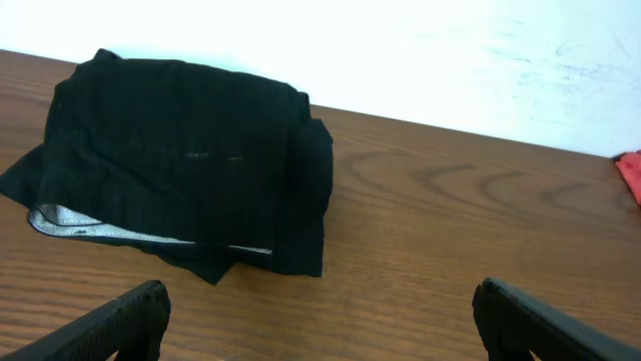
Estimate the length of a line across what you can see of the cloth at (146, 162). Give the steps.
True size: about 28.9 cm
Edge pixels: (42, 143), (328, 197)
Apparent size = sqrt((328 - 42)^2 + (197 - 143)^2) = 291 px
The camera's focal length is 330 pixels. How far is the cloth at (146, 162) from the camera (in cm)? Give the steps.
Distance from the camera = focal length * true size / apparent size = 330 * 28.9 / 291 = 32.8 cm
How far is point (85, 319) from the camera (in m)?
0.07
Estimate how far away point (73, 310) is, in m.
0.29
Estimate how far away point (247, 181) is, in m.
0.35
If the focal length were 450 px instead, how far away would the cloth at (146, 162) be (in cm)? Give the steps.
Distance from the camera = focal length * true size / apparent size = 450 * 28.9 / 291 = 44.7 cm
